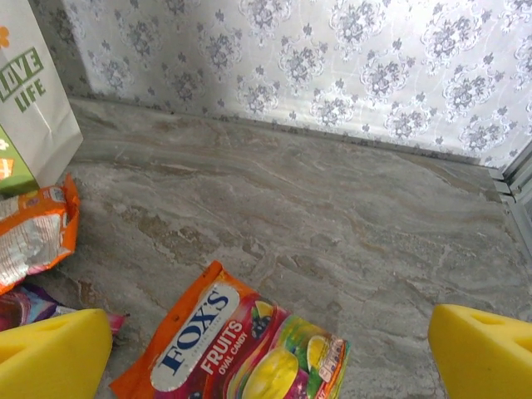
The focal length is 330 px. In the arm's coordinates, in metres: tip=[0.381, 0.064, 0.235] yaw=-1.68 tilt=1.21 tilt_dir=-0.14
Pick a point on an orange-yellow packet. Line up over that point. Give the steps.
Orange-yellow packet: at (241, 349)
Where the gripper would land: below the picture
Offset right in the picture: about -0.008 m
Offset up in the picture: about 0.053 m
Picture right, in the arm's axes = (cos(yaw), sin(yaw)) = (cos(-1.68), sin(-1.68)) = (-0.109, -0.994)
Picture up, in the arm's axes = (-sin(yaw), cos(yaw)) = (0.994, -0.109)
Move = offset right * picture right + offset up * picture up = -0.008 * (-0.109, -0.994) + 0.053 * (0.994, -0.109) = (0.054, 0.002) m
New position = tip + move = (0.381, 0.064) + (0.054, 0.002) = (0.435, 0.066) m
Distance to move = sqrt(0.054^2 + 0.002^2) = 0.054 m
Lined up before moving (within 0.02 m)? 0.054 >= 0.02, so no
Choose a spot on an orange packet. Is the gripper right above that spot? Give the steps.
Orange packet: at (33, 241)
Where the gripper would land: below the picture
Offset right in the picture: about -0.201 m
Offset up in the picture: about 0.139 m
Picture right, in the arm's axes = (cos(yaw), sin(yaw)) = (cos(-1.68), sin(-1.68)) = (-0.109, -0.994)
Picture up, in the arm's axes = (-sin(yaw), cos(yaw)) = (0.994, -0.109)
Move = offset right * picture right + offset up * picture up = -0.201 * (-0.109, -0.994) + 0.139 * (0.994, -0.109) = (0.160, 0.185) m
New position = tip + move = (0.381, 0.064) + (0.160, 0.185) = (0.541, 0.249) m
Distance to move = sqrt(0.160^2 + 0.185^2) = 0.245 m
Lined up (within 0.02 m)? 0.245 >= 0.02, so no
